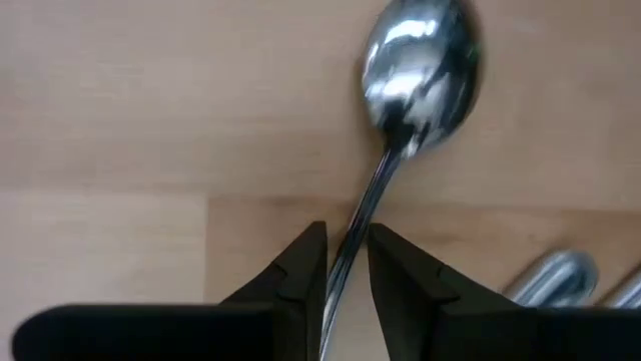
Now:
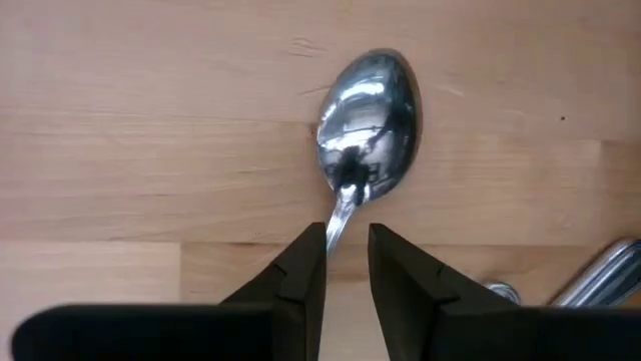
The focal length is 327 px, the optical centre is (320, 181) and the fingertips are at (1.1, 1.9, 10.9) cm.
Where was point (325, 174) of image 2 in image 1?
[369, 122]
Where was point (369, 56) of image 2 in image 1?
out of view
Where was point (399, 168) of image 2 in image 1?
[453, 120]
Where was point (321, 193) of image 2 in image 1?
[367, 140]
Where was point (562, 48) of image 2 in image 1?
out of view
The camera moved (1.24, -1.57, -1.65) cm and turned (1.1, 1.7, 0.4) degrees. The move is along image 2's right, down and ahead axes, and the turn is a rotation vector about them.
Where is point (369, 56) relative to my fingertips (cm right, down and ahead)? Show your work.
In image 1: out of view, so can't triangulate
Depth ≈ 12.3 cm
Right of the camera = (x − centre x) × depth ÷ focal length = (369 − 320) × 12.3 ÷ 327 = 1.8 cm
Down from the camera = (y − centre y) × depth ÷ focal length = (56 − 181) × 12.3 ÷ 327 = -4.7 cm
Offset = (right, down, depth) − fingertips = (1.8, -4.7, 12.3) − (1.1, 1.9, 10.9) = (0.7, -6.6, 1.4) cm
Between the fingers? no
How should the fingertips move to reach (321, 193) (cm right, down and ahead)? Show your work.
In image 1: (367, 140)
Lens distortion: small
With the camera's turn undone = (367, 140) rotated by (-1.1, -1.7, -0.4) degrees = (357, 146)
Shift in y = 146 − 193 = -47 px
Pixels from centre = 146 − 181 = -35 px
Depth = (focal length × move down − pixels from centre × move ahead) ÷ shift = (327 × (-1.57) − (-35) × (-1.65)) ÷ (-47) = (-513.39 − 57.75) ÷ (-47) = -571.14 ÷ (-47) = 12.2 cm
Right of the camera = (x − centre x) × depth ÷ focal length = (321 − 320) × 12.2 ÷ 327 = 0.0 cm
Down from the camera = (y − centre y) × depth ÷ focal length = (193 − 181) × 12.2 ÷ 327 = 0.4 cm
Offset = (right, down, depth) − fingertips = (0.0, 0.4, 12.2) − (1.1, 1.9, 10.9) = (-1.1, -1.5, 1.3) cm
Between the fingers? no
